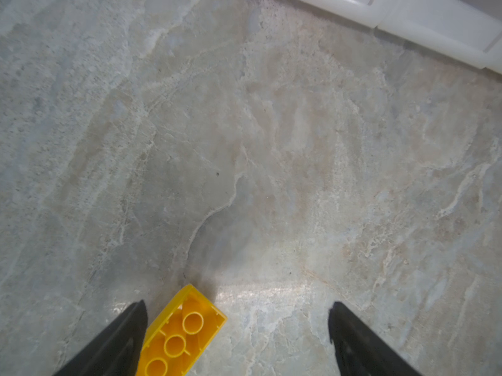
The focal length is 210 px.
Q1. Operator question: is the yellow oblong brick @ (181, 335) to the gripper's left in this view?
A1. Yep

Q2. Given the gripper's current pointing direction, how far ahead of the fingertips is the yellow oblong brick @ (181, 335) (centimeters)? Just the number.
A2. 1.9

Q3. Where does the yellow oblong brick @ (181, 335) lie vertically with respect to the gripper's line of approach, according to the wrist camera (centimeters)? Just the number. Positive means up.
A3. -4.5

